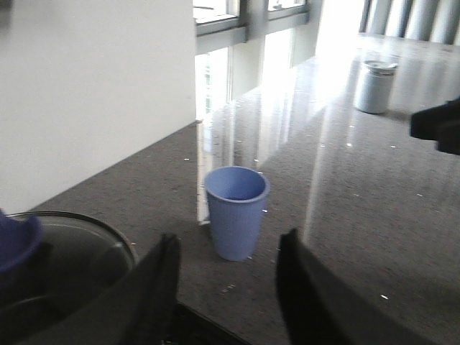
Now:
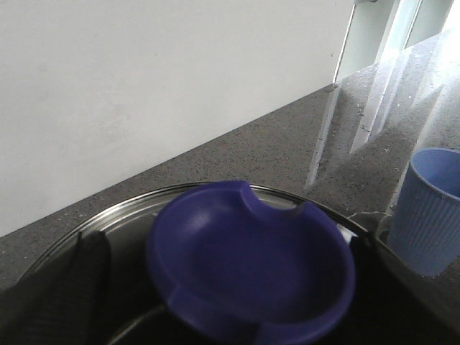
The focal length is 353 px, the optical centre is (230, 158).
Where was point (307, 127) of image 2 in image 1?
[168, 160]
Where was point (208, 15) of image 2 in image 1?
[55, 84]
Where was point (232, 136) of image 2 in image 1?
[101, 176]
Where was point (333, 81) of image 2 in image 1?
[196, 118]
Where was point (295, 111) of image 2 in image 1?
[160, 148]
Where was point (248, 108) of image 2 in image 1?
[114, 151]
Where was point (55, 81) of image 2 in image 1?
out of view
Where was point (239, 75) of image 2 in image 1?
[98, 125]
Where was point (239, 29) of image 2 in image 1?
[89, 91]
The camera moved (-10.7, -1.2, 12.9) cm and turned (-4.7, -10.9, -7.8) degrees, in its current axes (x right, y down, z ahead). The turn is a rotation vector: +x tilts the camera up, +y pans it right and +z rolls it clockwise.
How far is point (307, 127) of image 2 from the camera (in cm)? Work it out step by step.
In image 1: (168, 160)
Lens distortion: small
Without the rotation = (168, 160) rotated by (4.7, 10.9, 7.8) degrees = (238, 127)
Disparity in x = 238 - 307 = -69 px
Pixels from centre = 238 - 230 = 8 px
Depth = (focal length · move right - pixels from centre · move ahead) / disparity = (353 · (-10.7) - 8 · 12.9) / (-69) = (-3777.1 - 103.2) / (-69) = -3880.3 / (-69) = 56.2 cm
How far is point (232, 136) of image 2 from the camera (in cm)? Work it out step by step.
In image 1: (101, 176)
Lens distortion: small
Without the rotation = (101, 176) rotated by (4.7, 10.9, 7.8) degrees = (173, 134)
Disparity in x = 173 - 232 = -59 px
Pixels from centre = 173 - 230 = -57 px
Depth = (focal length · move right - pixels from centre · move ahead) / disparity = (353 · (-10.7) - (-57) · 12.9) / (-59) = (-3777.1 - (-735.3)) / (-59) = -3041.8 / (-59) = 51.6 cm
